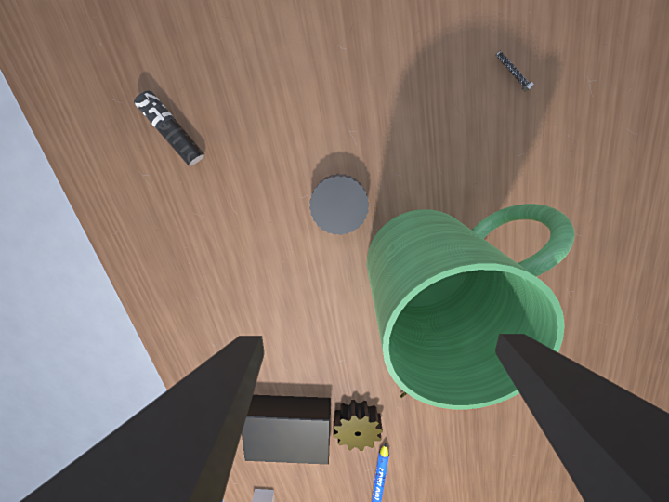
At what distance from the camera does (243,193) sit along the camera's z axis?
0.23 meters

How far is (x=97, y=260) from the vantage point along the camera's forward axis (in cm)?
94.0

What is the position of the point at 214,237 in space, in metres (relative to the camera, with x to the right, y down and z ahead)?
(-0.098, -0.011, 0.240)

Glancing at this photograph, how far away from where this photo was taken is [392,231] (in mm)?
208

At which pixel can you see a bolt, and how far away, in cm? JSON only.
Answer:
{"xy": [515, 72], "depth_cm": 18.9}

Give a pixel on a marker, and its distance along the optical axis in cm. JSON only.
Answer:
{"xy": [380, 474], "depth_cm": 32.3}

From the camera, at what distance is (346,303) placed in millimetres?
259

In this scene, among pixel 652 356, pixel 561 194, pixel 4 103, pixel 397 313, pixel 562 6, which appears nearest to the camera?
pixel 397 313

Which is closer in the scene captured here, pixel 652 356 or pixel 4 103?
pixel 652 356

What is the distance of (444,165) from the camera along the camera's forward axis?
215mm

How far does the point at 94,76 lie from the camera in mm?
200

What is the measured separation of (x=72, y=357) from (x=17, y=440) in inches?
23.25

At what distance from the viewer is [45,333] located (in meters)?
1.05

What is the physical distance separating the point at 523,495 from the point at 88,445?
165.4 cm

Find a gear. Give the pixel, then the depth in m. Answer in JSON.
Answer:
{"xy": [357, 425], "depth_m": 0.286}

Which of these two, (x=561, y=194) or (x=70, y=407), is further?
(x=70, y=407)

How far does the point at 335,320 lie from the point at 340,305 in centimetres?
1.6

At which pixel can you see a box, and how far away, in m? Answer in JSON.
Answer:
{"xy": [287, 429], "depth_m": 0.280}

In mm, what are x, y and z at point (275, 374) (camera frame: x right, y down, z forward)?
(-58, 121, 290)

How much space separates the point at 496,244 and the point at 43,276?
1.31 metres

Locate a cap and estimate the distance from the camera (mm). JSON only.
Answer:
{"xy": [339, 204], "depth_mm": 212}

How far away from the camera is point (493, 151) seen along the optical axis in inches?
8.31

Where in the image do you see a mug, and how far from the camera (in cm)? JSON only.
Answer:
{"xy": [461, 305], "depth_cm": 23.0}
